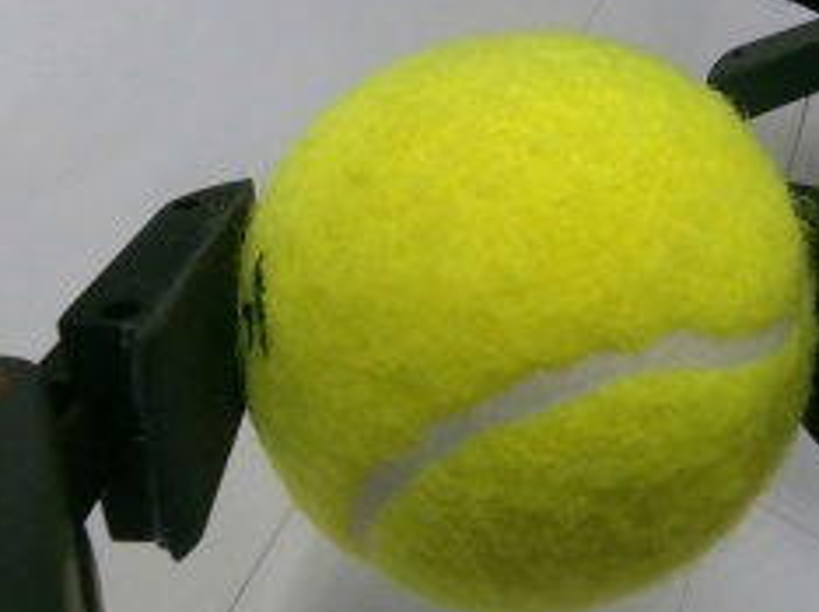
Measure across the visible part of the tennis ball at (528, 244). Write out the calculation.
True size ≈ 5.3 cm
Opposite edges: (528, 33), (528, 610)
Size in pixels = 610 - 33 = 577 px
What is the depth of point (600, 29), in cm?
30.5
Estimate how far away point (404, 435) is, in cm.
6.1
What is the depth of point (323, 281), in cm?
6.3
